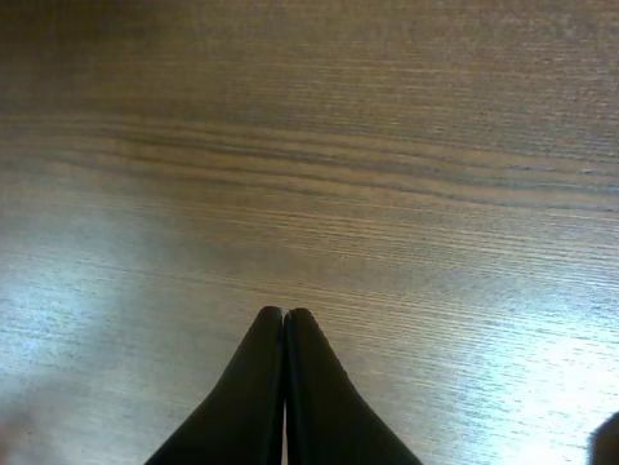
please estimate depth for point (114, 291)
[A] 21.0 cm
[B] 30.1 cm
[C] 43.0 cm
[B]

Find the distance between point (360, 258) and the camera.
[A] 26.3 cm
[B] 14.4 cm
[A]

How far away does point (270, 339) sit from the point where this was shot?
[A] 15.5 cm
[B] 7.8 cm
[B]

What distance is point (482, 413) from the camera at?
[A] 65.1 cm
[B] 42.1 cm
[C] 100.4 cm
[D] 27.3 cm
[D]

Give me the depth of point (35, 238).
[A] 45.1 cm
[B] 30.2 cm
[B]

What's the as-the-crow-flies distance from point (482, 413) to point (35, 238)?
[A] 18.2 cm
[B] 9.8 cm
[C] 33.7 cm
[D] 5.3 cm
[C]

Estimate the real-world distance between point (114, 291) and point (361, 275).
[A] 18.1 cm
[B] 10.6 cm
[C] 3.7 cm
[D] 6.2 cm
[A]

